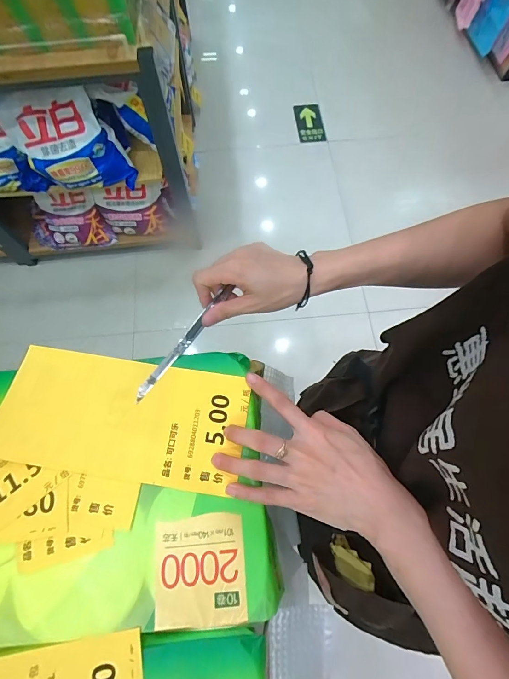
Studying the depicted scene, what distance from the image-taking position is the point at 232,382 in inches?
12.78

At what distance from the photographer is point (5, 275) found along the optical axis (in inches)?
57.83

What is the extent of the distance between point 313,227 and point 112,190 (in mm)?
1181

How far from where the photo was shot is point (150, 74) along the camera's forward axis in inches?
33.47

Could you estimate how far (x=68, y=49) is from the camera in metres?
0.796

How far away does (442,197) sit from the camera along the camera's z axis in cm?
191.4

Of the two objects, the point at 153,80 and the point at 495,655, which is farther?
the point at 153,80

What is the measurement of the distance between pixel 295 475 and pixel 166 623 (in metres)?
0.148

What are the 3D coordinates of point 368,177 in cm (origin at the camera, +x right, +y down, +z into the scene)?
(65.4, -93.3, 194.1)

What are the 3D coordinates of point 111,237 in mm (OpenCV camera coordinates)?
(-624, -447, 1450)

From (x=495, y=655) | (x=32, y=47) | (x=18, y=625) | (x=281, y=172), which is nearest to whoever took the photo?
(x=495, y=655)

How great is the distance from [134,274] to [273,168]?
1.017m

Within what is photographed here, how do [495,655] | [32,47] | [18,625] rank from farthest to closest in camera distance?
[32,47] > [18,625] > [495,655]

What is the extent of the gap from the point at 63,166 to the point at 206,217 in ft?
2.538

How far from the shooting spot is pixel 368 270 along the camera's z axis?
32.3 cm

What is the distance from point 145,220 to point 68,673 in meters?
1.388

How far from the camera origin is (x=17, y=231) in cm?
144.2

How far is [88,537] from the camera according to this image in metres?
0.279

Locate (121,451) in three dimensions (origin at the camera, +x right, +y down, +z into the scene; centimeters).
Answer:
(-11.9, 10.0, 30.1)

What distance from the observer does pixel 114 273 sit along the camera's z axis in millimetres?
1576

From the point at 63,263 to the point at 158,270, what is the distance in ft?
1.396

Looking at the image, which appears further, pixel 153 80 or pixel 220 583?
pixel 153 80

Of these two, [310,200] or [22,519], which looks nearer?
[22,519]
